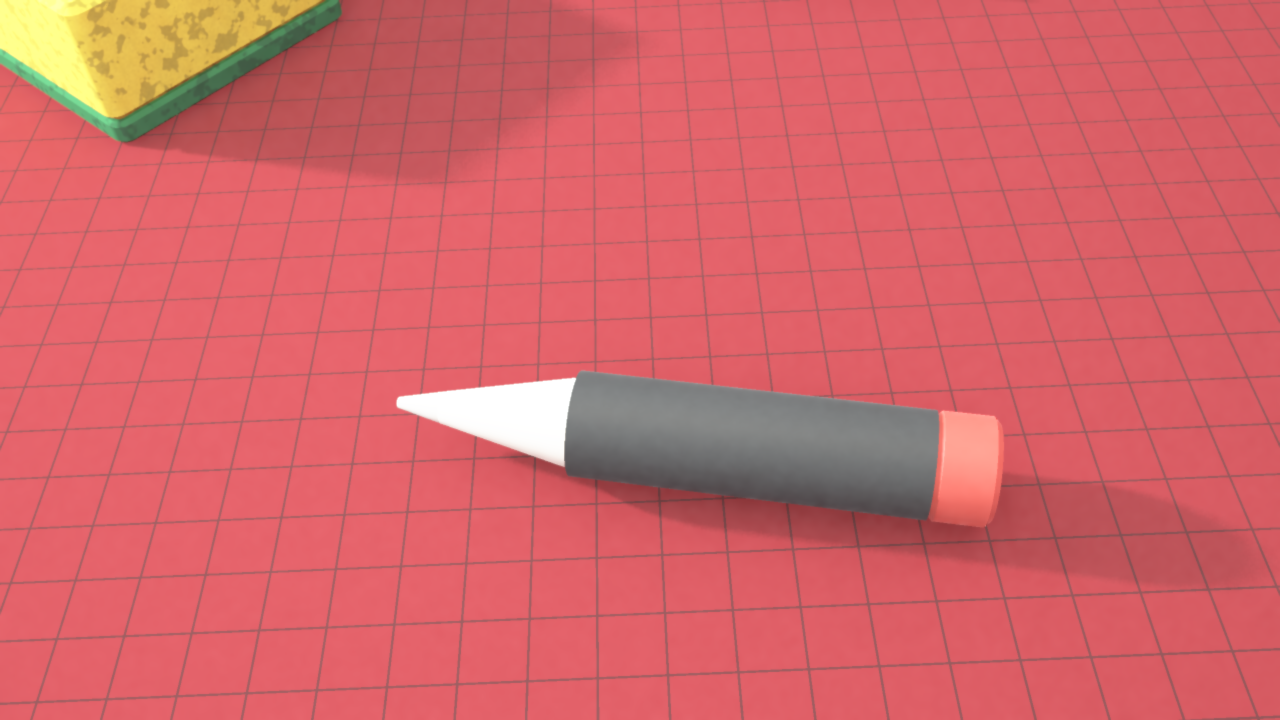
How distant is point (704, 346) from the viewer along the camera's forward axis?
238mm

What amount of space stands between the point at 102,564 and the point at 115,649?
1.8cm

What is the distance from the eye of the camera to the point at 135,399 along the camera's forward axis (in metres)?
0.234

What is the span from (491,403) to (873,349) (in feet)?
0.247

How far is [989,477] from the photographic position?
0.196 m

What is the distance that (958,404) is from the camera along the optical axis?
22.7cm

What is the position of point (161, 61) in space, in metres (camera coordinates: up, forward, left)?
(0.069, 0.282, 0.110)

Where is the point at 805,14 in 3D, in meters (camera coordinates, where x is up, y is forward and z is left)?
(0.088, 0.312, -0.042)

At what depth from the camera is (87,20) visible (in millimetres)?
263

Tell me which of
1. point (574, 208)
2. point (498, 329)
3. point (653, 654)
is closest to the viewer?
point (653, 654)

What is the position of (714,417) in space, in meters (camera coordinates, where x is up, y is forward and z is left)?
(-0.010, 0.203, -0.012)

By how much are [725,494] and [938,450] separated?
3.6 centimetres

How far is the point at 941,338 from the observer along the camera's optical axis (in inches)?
9.36

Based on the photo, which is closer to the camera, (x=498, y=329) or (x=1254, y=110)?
(x=498, y=329)

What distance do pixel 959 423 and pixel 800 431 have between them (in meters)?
0.026

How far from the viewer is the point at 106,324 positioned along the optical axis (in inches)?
9.76

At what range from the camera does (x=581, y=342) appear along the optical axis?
0.788 ft

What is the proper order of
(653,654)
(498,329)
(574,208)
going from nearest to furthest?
1. (653,654)
2. (498,329)
3. (574,208)

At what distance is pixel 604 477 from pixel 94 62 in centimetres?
15.4

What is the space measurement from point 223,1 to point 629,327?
13.1cm

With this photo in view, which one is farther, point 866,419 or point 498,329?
point 498,329

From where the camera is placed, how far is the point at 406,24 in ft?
1.035

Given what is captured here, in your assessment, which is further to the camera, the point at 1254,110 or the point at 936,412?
the point at 1254,110
